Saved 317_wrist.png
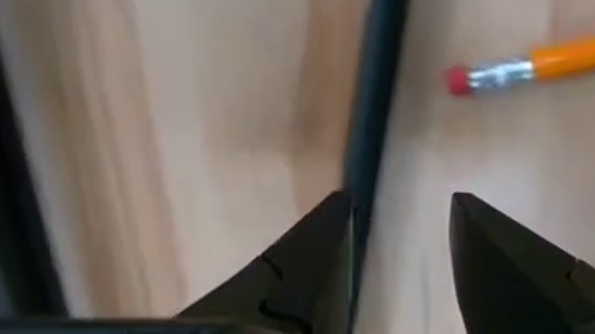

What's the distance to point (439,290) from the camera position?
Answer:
14.5 centimeters
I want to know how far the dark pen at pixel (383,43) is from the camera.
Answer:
11.9 centimeters
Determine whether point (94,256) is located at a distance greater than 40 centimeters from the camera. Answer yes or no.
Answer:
no
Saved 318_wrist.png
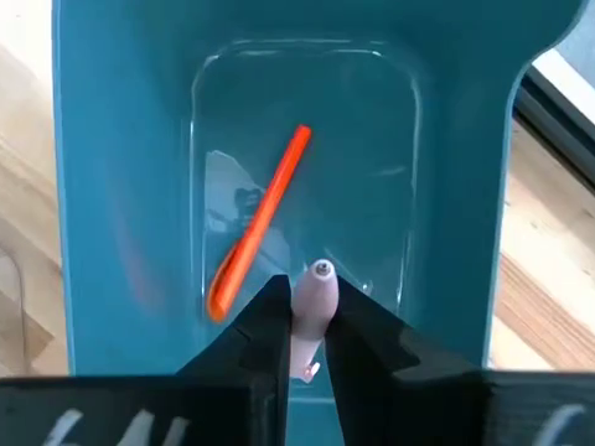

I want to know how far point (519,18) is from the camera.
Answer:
18.1 centimeters
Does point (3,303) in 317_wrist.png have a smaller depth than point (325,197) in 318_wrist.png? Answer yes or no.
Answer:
yes
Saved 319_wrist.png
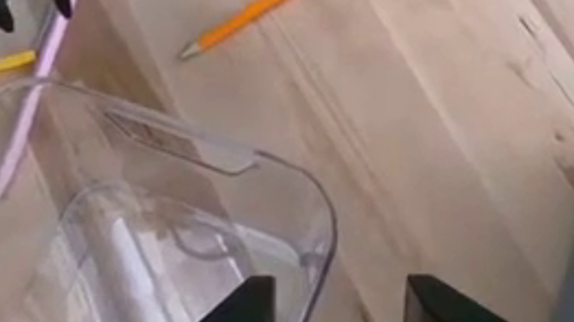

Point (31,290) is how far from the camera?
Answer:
39.1 centimeters
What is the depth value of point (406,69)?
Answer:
43.2 centimeters
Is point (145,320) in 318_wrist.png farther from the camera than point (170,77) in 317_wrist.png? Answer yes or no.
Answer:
yes
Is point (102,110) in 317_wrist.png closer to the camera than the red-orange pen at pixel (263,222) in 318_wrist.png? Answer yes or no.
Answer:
yes
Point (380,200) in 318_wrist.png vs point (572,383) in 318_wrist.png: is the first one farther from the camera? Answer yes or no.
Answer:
yes
